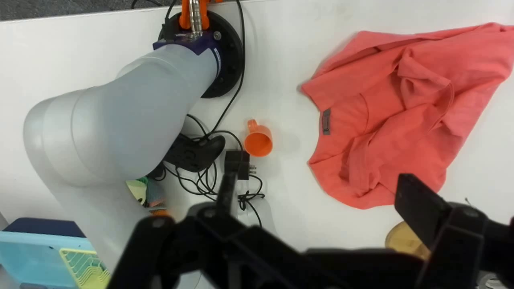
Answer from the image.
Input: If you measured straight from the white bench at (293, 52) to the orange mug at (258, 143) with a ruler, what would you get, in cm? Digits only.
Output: 19.2
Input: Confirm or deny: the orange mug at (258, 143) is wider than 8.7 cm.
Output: no
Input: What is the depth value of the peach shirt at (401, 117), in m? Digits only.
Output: 0.526
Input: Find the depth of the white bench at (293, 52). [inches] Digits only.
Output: 20.7
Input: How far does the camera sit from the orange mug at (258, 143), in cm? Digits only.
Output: 60.6
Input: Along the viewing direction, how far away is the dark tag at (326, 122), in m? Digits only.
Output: 0.578
